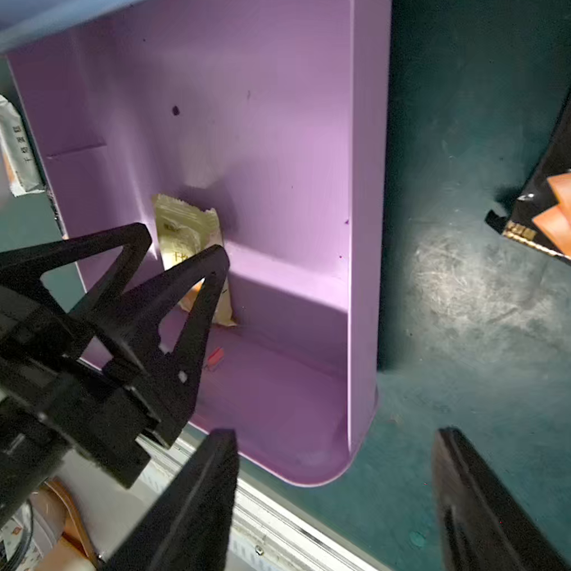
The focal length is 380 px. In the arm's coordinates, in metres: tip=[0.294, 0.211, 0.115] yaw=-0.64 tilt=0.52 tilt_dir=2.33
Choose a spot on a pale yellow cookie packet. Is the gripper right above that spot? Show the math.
Pale yellow cookie packet: at (182, 238)
Going straight down, the gripper lands at: (432, 278)
Offset right in the image ≈ -0.143 m
Offset up in the image ≈ 0.001 m
Image right, in the arm's axes = (cos(yaw), sin(yaw)) = (cos(-0.64), sin(-0.64)) = (0.802, -0.597)
Image up, in the arm's axes = (-sin(yaw), cos(yaw)) = (0.597, 0.802)
Move = offset right × image right + offset up × image up = -0.143 × (0.802, -0.597) + 0.001 × (0.597, 0.802) = (-0.114, 0.086) m
Goal = tip + move = (0.294, 0.211) + (-0.114, 0.086) = (0.180, 0.297) m
Length of the move = √((-0.114)² + 0.086²) = 0.143 m
Lined up (within 0.02 m)? 0.143 ≥ 0.02, so no
